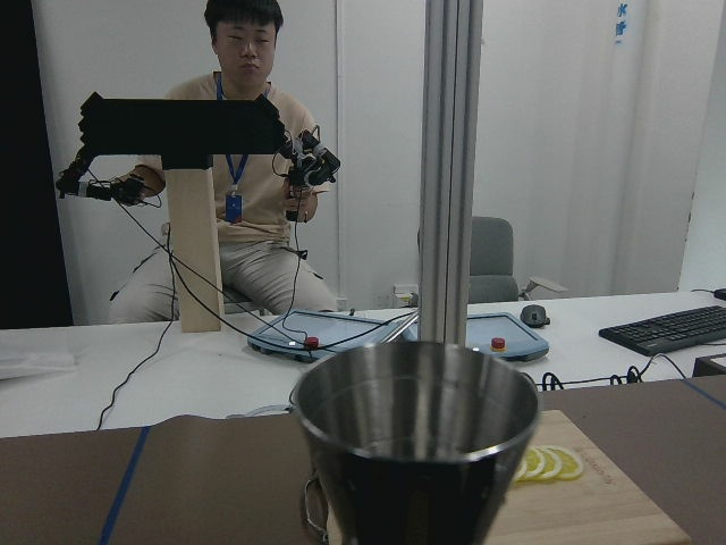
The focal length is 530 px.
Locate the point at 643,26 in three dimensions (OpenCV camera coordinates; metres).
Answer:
(1.223, -1.087, 2.293)

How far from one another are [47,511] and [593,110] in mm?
2819

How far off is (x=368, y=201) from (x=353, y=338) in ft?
5.18

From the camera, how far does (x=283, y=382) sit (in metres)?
1.04

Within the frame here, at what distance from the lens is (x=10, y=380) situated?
1.04m

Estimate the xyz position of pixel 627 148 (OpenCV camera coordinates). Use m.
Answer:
(1.243, -0.599, 2.480)

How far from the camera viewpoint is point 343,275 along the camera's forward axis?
2740 millimetres

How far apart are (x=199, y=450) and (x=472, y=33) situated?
0.60 metres

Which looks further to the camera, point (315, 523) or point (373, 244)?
point (373, 244)

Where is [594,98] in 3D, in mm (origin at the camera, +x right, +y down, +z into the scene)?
(1170, -897, 2665)

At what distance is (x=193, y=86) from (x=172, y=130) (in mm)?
586

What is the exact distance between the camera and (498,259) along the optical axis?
2239 millimetres

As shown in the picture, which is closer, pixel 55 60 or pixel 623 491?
pixel 623 491

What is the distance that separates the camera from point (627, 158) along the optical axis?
8.165 ft

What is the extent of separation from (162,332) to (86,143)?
1.526 ft

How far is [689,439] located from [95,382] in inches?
40.00

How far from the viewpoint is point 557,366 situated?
111.6 centimetres

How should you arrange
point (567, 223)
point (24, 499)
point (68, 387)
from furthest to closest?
point (567, 223) > point (68, 387) > point (24, 499)

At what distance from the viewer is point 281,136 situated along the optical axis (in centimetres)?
123.1

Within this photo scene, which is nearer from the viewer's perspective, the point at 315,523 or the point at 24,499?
the point at 315,523

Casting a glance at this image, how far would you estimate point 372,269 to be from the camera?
2764 millimetres

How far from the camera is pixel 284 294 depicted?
5.043 feet

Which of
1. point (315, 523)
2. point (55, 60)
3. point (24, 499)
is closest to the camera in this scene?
point (315, 523)
